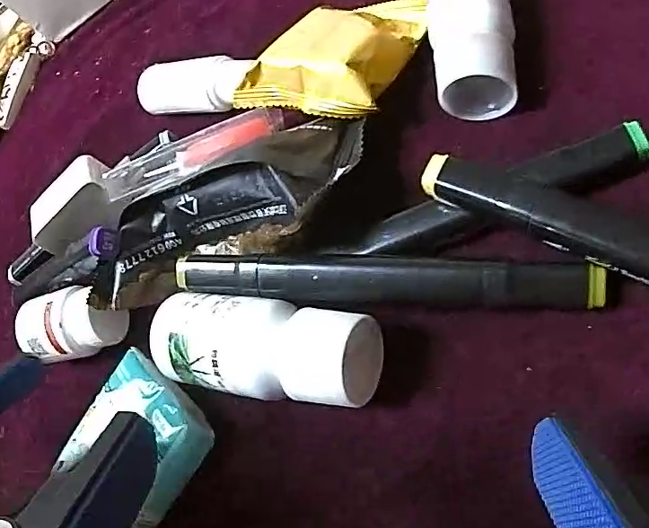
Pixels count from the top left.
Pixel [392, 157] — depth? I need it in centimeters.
~21.2 centimeters
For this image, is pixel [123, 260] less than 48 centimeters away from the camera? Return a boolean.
true
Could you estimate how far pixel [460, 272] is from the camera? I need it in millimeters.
~156 millimeters
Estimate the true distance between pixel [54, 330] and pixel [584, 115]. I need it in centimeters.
~23.9 centimeters
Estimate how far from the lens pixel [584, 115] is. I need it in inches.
~7.0 inches
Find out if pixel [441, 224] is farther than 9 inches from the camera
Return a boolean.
false
